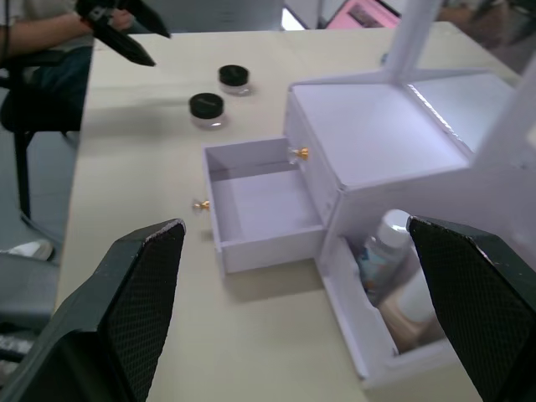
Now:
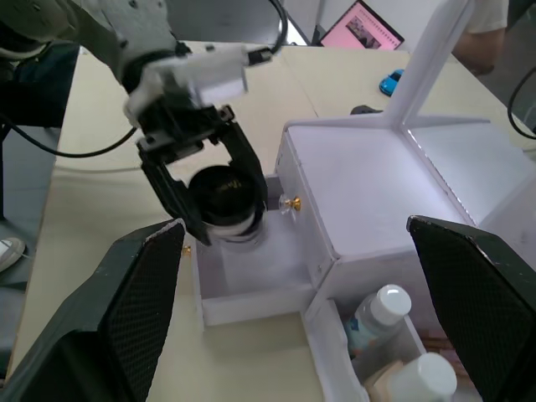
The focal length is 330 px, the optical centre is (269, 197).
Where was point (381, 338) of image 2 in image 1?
[390, 263]
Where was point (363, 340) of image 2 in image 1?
[374, 268]
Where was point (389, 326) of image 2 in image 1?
[396, 248]
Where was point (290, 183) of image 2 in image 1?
[296, 136]
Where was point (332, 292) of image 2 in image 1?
[342, 228]
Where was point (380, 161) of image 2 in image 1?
[381, 110]
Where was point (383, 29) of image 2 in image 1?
[383, 10]
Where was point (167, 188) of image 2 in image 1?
moved
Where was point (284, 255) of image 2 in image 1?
[296, 209]
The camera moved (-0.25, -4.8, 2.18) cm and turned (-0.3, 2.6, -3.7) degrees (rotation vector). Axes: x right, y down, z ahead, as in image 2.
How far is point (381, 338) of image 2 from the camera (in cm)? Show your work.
Same point in image 1: (390, 263)
Lens distortion: small
With the camera's turn undone = (390, 263) rotated by (0.3, -2.6, 3.7) degrees = (369, 267)
Disparity in y = 267 - 338 = -71 px
Pixels from centre = 267 - 197 = 70 px
Depth = (focal length · move down - pixels from centre · move ahead) / disparity = (330 · (-4.8) - 70 · 2.18) / (-71) = (-1584 - 152.6) / (-71) = -1736.6 / (-71) = 24.5 cm
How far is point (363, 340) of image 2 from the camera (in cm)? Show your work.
Same point in image 1: (374, 268)
Lens distortion: small
With the camera's turn undone = (374, 268) rotated by (0.3, -2.6, 3.7) degrees = (353, 271)
Disparity in y = 271 - 340 = -69 px
Pixels from centre = 271 - 197 = 74 px
Depth = (focal length · move down - pixels from centre · move ahead) / disparity = (330 · (-4.8) - 74 · 2.18) / (-69) = (-1584 - 161.32) / (-69) = -1745.32 / (-69) = 25.3 cm
